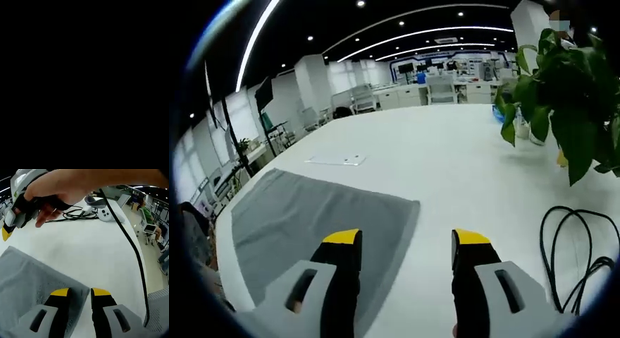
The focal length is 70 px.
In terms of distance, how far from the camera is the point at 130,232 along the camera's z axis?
267 mm

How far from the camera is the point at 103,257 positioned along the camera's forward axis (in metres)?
0.175

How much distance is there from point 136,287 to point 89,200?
0.580 metres

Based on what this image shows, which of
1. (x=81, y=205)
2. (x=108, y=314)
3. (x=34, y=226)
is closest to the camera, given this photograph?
(x=108, y=314)

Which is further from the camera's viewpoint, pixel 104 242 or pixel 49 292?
pixel 104 242

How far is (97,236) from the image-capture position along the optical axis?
0.229 m

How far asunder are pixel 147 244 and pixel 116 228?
2092 millimetres

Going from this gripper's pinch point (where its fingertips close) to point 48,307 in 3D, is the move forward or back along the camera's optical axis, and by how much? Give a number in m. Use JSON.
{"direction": "back", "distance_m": 0.069}

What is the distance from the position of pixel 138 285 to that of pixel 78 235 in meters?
0.217

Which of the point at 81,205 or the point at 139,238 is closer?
the point at 81,205

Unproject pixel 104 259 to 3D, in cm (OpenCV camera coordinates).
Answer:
(4.7, 1.4, 17.2)

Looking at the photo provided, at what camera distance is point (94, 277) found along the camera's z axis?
14.4 centimetres

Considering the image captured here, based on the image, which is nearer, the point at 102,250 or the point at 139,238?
the point at 102,250

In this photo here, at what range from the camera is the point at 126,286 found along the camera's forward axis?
0.415ft

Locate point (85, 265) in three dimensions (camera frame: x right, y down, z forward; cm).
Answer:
(0.3, 2.6, 16.1)

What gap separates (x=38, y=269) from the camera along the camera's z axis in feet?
0.484

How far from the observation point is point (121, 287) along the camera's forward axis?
12.6 centimetres

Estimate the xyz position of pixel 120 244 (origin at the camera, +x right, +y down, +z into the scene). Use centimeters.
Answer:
(11.0, -2.7, 20.9)

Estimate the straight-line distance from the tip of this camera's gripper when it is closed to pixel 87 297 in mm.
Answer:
28

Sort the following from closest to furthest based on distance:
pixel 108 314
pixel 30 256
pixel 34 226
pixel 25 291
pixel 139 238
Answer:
pixel 108 314 → pixel 25 291 → pixel 30 256 → pixel 34 226 → pixel 139 238

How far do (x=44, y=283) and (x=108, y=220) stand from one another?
0.327m

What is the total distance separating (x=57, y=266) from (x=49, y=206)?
13.3 cm

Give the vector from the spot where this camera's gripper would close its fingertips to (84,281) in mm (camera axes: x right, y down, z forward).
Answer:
(4, 0, 14)

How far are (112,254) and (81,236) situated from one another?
0.108 meters

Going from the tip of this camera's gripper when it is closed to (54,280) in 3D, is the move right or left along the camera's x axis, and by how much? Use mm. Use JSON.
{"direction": "left", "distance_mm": 56}

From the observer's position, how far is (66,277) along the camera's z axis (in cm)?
14.2

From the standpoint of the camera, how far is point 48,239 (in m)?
0.217
